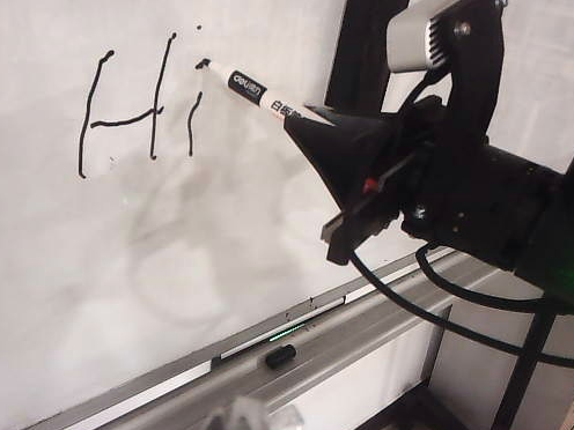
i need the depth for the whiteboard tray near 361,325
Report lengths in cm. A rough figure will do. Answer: 62 cm
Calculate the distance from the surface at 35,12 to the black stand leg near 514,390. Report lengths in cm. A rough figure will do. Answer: 151 cm
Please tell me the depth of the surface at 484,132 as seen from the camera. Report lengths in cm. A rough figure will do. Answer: 26 cm
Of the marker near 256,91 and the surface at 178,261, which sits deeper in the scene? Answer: The surface at 178,261
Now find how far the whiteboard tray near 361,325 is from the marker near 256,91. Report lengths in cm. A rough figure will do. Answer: 37 cm
